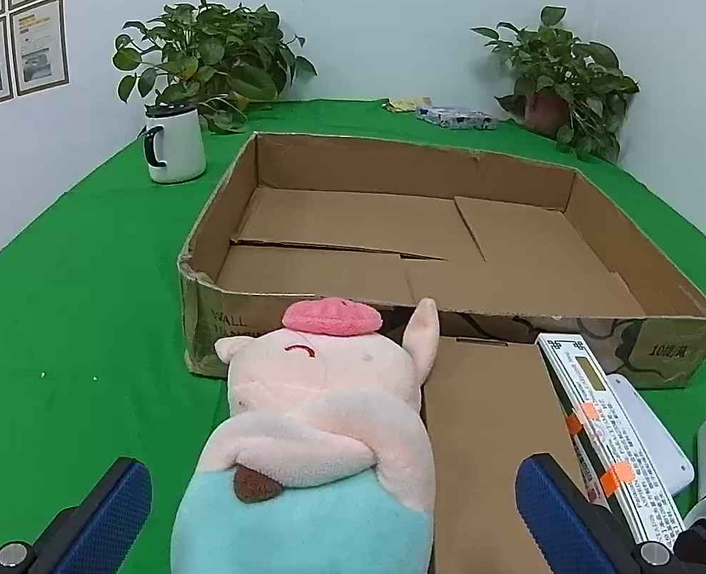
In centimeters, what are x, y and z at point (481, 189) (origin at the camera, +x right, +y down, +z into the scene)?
(18.9, -14.6, 62.6)

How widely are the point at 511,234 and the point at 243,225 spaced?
32.9 cm

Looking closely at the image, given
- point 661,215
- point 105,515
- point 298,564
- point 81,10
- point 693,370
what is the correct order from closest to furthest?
1. point 105,515
2. point 298,564
3. point 693,370
4. point 661,215
5. point 81,10

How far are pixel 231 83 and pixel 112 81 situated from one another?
547 millimetres

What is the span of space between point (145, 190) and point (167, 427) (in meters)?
0.473

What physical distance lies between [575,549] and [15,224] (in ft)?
6.557

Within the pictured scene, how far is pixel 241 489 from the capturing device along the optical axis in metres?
0.136

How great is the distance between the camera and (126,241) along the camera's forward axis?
48.1 cm

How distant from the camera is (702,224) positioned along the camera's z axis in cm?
68.1

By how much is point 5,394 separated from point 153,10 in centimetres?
129.4

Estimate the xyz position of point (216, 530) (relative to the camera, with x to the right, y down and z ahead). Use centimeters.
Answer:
(-4.5, 8.0, 12.6)

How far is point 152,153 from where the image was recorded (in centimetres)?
63.2

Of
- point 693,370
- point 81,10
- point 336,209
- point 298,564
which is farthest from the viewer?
point 81,10

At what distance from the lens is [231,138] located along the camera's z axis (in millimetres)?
874

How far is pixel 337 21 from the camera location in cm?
114.3

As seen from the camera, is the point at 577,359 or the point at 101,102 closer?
the point at 577,359

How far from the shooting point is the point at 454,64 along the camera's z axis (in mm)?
1211

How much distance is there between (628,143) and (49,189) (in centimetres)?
189.1

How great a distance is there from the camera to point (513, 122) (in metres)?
1.241

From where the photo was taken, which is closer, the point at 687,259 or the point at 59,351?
the point at 59,351

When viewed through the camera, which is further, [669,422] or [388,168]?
[388,168]

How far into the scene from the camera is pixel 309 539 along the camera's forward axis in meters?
0.122

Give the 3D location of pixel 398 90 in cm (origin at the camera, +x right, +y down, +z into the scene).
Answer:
(14.2, -60.6, 126.7)
